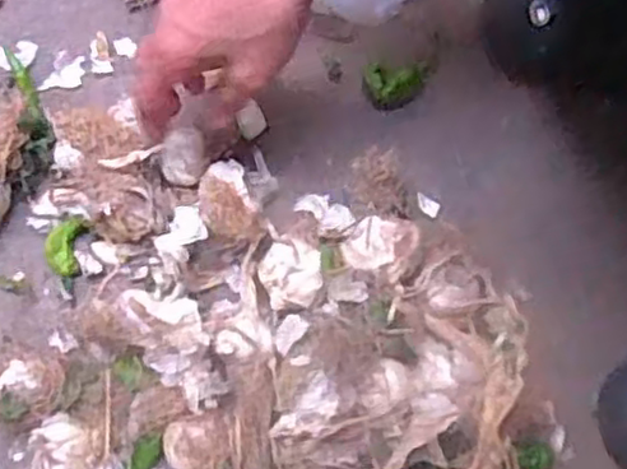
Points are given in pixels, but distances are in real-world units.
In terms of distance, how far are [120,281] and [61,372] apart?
0.070m

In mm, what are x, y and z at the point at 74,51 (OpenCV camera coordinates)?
(-169, -129, 561)

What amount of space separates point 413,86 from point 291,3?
7.69 inches

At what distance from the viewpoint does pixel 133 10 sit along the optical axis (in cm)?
55.5

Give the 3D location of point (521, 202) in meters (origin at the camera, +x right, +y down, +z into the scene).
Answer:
(0.134, -0.023, 0.572)

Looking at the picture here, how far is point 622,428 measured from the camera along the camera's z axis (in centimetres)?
52.8

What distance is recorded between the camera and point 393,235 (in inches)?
20.32

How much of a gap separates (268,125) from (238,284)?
11.3cm

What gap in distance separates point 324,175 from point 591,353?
196mm

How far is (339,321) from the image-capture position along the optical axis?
0.503 metres

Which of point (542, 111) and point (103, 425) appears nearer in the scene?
point (103, 425)

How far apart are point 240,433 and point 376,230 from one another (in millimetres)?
144

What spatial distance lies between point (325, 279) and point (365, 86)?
0.476 feet

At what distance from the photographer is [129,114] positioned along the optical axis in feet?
1.810

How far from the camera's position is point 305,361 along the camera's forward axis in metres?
0.483

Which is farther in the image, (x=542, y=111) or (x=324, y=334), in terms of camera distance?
(x=542, y=111)

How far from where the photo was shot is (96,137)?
520mm

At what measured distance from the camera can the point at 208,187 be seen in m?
0.520

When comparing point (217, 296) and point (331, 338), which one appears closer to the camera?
point (331, 338)

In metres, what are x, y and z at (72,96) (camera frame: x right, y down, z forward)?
(-0.167, -0.095, 0.552)

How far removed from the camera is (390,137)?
1.891ft
